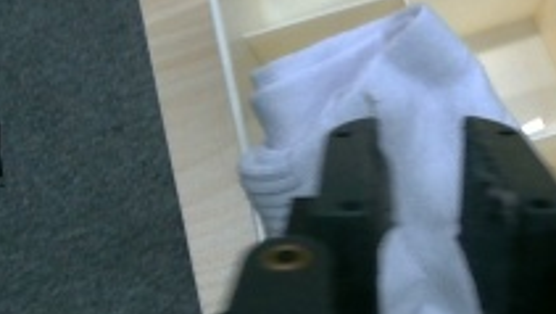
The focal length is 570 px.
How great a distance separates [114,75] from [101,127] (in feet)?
0.302

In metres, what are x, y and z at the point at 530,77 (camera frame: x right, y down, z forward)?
(0.103, -0.032, 0.220)

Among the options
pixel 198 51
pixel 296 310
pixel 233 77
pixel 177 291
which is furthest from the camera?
pixel 177 291

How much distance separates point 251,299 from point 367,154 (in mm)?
36

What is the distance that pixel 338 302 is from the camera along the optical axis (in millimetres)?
79

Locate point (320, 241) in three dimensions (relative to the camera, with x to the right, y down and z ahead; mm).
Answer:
(6, 11, 77)

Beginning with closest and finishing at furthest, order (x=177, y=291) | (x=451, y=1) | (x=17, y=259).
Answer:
(x=451, y=1)
(x=177, y=291)
(x=17, y=259)

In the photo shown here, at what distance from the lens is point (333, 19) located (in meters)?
0.199

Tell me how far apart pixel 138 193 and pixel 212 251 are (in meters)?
0.723

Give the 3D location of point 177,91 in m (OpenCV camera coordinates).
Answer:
(-0.042, -0.029, 0.256)

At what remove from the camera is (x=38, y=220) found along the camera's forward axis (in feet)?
3.145

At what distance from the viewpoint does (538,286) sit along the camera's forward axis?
0.073 metres

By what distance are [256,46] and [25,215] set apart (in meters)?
0.859

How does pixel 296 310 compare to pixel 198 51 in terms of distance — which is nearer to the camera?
pixel 296 310

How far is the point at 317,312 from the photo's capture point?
0.203ft

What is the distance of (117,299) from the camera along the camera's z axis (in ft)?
2.932

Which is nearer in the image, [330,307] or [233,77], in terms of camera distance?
[330,307]

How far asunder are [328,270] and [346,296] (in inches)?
0.48

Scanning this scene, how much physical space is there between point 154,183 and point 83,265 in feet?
0.510

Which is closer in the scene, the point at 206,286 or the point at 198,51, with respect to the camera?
the point at 206,286

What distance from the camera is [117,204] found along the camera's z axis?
0.935m

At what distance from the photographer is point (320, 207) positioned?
79 mm

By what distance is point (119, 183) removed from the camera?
0.943 meters
